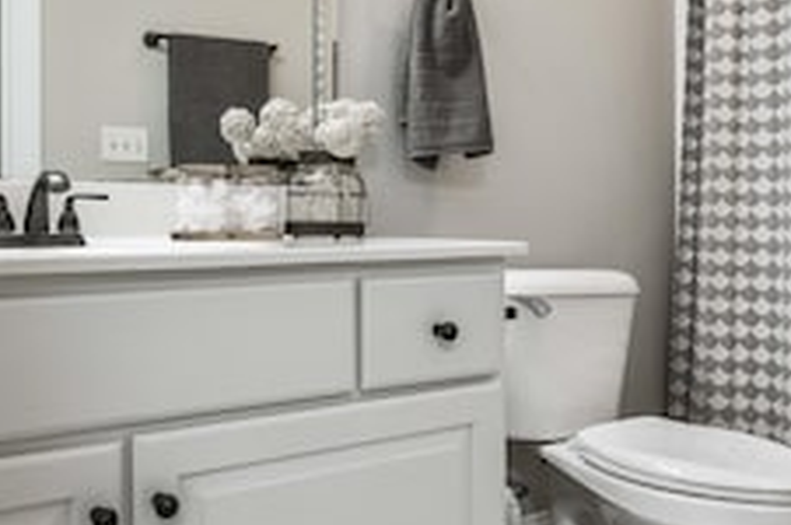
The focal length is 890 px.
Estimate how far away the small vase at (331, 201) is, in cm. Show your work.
Endpoints: (320, 152), (320, 237)
True size: about 15.2 cm
Apparent size = 237 - 152 = 85 px
Depth = focal length * true size / apparent size = 890 * 15.2 / 85 = 159.2 cm
